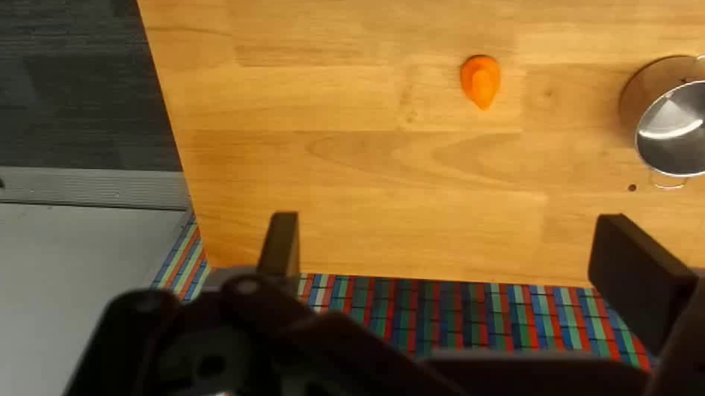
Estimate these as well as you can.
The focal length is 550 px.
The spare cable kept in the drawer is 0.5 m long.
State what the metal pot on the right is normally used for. Cooking food
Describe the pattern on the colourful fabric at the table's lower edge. It has multicoloured stripes crossed by thin dark lines.
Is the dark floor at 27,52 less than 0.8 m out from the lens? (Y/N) N
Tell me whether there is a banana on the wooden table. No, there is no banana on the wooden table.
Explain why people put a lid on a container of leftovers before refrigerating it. A lid helps keep the leftovers from drying out and picking up other smells.
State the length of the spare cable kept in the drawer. The spare cable is 0.5 m long.
